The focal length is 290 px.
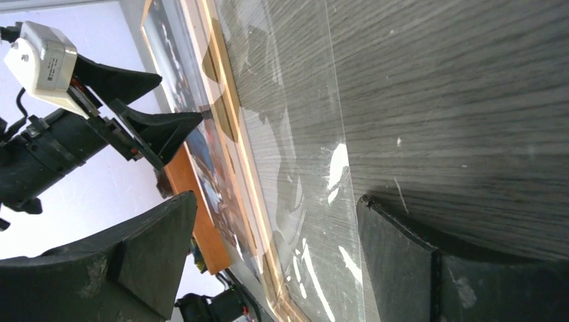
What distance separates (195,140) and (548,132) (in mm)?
443

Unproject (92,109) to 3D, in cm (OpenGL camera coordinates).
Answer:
(-17.6, 5.1, -26.8)

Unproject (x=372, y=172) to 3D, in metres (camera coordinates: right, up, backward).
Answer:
(0.043, -0.003, -0.136)

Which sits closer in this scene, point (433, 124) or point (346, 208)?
point (433, 124)

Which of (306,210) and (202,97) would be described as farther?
(202,97)

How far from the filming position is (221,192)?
43.5 centimetres

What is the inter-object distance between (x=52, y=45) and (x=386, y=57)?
0.250m

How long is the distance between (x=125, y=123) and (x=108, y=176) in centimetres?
59.6

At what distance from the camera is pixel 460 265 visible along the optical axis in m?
0.064

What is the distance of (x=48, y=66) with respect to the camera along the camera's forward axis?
22.6 centimetres

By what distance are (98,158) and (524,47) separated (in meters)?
0.868

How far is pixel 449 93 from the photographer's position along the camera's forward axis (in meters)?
0.092

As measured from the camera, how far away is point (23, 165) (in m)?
0.271

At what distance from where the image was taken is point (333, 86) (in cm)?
13.8

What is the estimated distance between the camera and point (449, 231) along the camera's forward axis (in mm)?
110

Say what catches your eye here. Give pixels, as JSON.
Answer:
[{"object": "clear sheet", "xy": [302, 174]}]

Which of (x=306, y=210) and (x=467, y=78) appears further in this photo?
(x=306, y=210)

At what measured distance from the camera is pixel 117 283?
0.078 metres
